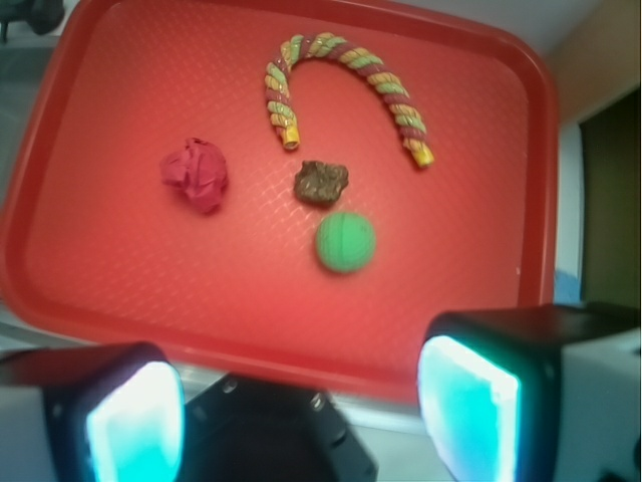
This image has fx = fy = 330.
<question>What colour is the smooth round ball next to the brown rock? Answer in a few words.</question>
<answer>Bright green</answer>
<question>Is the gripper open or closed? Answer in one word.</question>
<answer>Open</answer>
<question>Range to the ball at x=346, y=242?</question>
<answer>20.6 cm.</answer>
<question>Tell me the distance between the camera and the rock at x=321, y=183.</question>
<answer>22.0 cm.</answer>
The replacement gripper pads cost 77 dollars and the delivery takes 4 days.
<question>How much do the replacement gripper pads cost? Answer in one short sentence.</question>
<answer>The replacement gripper pads cost 77 dollars.</answer>
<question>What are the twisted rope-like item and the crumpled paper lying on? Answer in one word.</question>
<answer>Tray</answer>
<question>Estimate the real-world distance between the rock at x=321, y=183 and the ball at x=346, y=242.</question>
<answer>4.5 cm.</answer>
